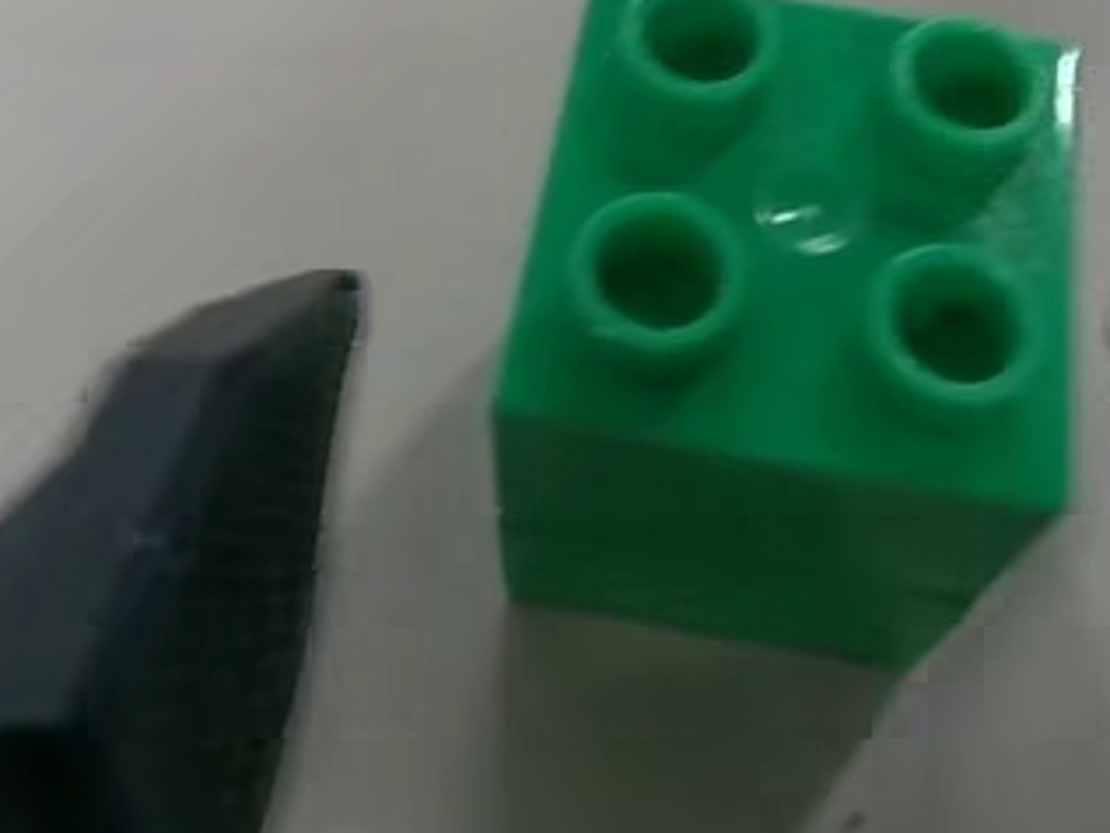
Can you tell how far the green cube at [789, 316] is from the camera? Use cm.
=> 8.5
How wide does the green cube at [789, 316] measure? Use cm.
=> 3.3
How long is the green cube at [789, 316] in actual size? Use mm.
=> 48
